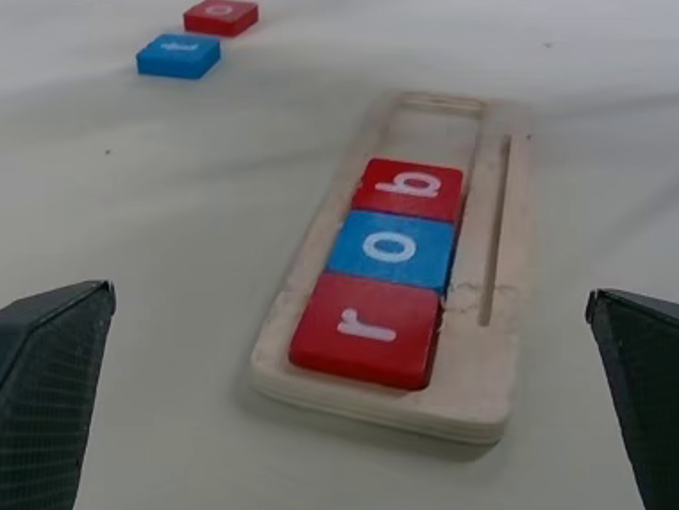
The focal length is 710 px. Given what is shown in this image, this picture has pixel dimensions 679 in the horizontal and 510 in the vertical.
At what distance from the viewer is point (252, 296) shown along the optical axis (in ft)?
0.65

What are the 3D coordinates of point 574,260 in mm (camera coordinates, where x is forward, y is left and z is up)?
(213, -70, -2)

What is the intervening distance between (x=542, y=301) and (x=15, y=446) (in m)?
0.16

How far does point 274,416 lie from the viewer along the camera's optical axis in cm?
16.2

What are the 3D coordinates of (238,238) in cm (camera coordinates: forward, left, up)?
(21.7, 3.2, 0.5)

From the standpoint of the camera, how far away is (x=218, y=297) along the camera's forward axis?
7.68 inches

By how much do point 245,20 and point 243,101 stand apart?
0.09 meters

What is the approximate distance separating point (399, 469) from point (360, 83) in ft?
0.67

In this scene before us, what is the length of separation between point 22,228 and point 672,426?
198 mm

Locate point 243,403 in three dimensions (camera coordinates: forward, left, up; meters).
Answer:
(0.165, 0.023, -0.035)

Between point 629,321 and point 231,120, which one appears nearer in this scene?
point 629,321

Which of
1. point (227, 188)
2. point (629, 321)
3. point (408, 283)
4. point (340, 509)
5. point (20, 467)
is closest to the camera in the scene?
point (20, 467)

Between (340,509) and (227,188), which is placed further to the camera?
(227,188)

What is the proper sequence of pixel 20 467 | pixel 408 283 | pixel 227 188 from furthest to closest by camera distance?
pixel 227 188 > pixel 408 283 > pixel 20 467

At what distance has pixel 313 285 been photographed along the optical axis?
0.620ft

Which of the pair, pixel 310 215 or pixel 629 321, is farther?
pixel 310 215

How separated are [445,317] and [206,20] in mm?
239

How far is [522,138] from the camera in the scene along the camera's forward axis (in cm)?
26.6

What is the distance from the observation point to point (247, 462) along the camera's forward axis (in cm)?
15.0

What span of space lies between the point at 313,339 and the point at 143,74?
204mm

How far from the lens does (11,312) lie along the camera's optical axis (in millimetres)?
79

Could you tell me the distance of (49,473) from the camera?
0.07m

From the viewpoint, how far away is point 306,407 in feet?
0.54
